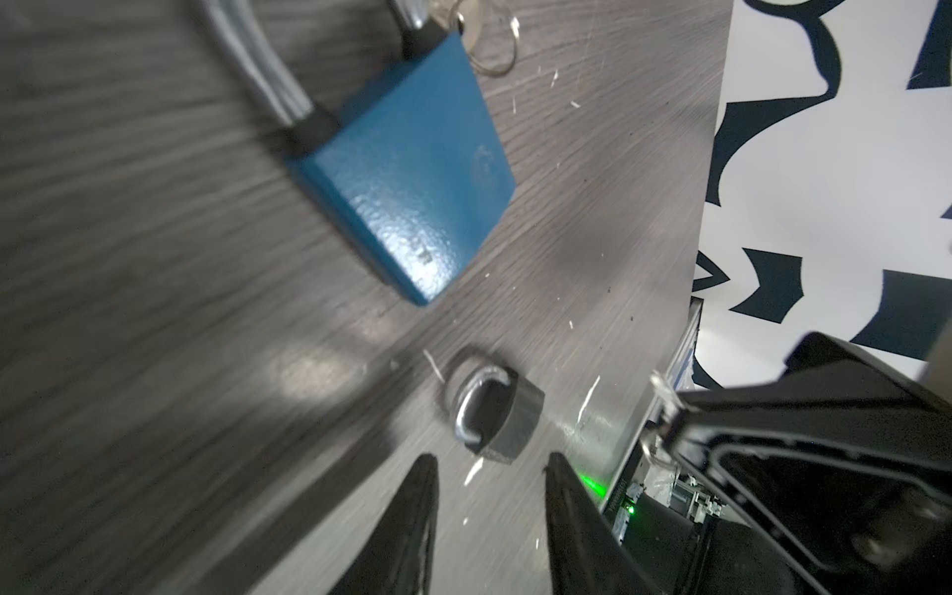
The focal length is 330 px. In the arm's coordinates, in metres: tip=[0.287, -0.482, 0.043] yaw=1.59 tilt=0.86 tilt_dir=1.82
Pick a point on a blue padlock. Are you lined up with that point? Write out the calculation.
Blue padlock: at (404, 172)
Going straight down, the gripper lands at: (426, 433)
Gap right in the image ~ -0.014 m
Gap up in the image ~ 0.076 m
Image right, in the arm's axes = (cos(yaw), sin(yaw)) = (cos(1.59), sin(1.59)) = (-0.019, 1.000)
Image up, in the arm's axes = (-sin(yaw), cos(yaw)) = (-1.000, -0.019)
Move = gap right * image right + gap up * image up = -0.014 * (-0.019, 1.000) + 0.076 * (-1.000, -0.019) = (-0.076, -0.015) m
New position = tip + move = (0.287, -0.482) + (-0.076, -0.015) = (0.211, -0.497) m
Length of the move = sqrt((-0.076)**2 + (-0.015)**2) = 0.077 m
Lined up (within 0.02 m)? 0.077 >= 0.02, so no
